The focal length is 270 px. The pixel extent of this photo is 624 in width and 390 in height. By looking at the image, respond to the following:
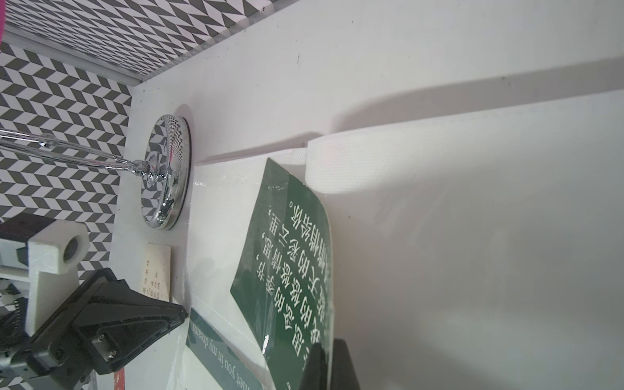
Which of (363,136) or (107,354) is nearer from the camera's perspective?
(363,136)

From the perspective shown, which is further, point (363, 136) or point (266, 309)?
point (266, 309)

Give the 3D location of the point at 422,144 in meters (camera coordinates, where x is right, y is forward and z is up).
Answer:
(0.047, 0.118, 0.020)

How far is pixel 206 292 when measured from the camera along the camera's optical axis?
0.772 feet

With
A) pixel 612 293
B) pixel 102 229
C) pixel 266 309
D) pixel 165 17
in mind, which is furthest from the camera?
pixel 102 229

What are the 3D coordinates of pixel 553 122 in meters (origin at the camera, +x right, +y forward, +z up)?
(0.077, 0.090, 0.022)

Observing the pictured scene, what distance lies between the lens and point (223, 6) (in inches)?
11.23

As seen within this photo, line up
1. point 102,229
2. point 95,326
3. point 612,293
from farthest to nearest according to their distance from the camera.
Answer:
point 102,229 > point 95,326 > point 612,293

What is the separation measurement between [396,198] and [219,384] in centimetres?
18.7

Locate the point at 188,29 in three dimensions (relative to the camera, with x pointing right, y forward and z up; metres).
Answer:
(-0.167, 0.355, 0.207)

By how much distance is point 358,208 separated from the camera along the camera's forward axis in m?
0.134

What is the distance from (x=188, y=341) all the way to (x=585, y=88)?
31.0 cm

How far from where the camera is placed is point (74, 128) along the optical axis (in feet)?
2.009

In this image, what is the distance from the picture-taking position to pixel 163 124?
36.8 cm

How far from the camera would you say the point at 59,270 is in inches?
8.03

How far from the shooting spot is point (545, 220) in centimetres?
8.6

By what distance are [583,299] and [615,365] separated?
0.016m

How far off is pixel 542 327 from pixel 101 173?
847 millimetres

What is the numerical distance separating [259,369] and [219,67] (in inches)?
11.36

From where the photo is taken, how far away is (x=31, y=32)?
53.4 cm

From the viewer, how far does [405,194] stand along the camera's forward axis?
4.65 inches

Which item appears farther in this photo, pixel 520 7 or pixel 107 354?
pixel 107 354

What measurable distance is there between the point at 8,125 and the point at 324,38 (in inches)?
29.22
